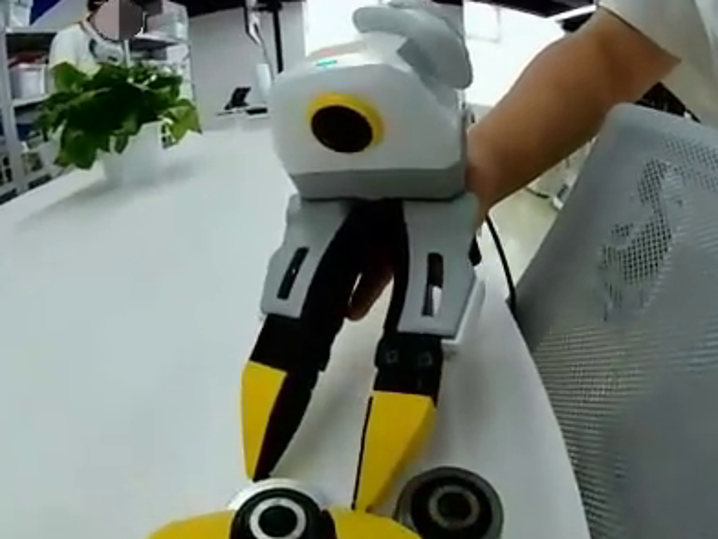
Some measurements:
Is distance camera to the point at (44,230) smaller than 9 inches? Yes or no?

no

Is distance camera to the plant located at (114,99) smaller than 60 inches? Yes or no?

yes

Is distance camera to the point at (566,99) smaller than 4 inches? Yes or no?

no

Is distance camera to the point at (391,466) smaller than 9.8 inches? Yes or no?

yes

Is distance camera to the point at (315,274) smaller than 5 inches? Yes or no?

no

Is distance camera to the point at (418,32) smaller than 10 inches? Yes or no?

yes

